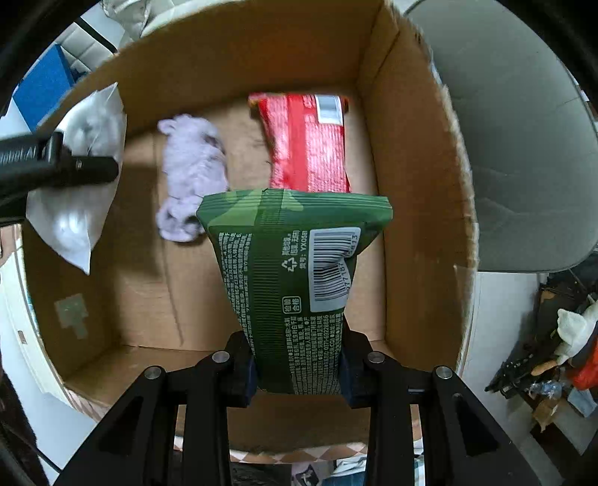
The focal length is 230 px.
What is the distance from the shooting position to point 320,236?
7.0 centimetres

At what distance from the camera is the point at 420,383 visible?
63 mm

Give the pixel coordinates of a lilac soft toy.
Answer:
[191,172]

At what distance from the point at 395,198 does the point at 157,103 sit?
21.3cm

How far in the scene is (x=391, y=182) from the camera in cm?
14.6

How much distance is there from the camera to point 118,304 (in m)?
0.195

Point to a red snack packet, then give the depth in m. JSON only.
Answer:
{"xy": [307, 142], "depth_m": 0.151}

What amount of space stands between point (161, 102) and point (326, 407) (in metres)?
0.268

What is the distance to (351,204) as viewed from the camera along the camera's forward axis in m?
0.076

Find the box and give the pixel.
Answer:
[415,194]

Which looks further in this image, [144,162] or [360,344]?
[144,162]

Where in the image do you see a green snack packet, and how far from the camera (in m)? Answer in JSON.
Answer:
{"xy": [288, 277], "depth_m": 0.071}

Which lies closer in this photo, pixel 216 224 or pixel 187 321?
pixel 216 224

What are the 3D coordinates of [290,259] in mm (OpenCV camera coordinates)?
(-2, 2, 70)

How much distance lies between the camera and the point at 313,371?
3.34 inches

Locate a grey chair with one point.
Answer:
[523, 150]

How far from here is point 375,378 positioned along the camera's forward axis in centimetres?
6.7

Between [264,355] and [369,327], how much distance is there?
0.430 ft

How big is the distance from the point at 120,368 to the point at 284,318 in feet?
0.679

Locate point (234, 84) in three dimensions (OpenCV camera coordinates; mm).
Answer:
(-53, -139, 148)

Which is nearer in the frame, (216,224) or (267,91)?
(216,224)

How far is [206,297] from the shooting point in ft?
0.621

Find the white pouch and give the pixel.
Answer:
(79, 209)
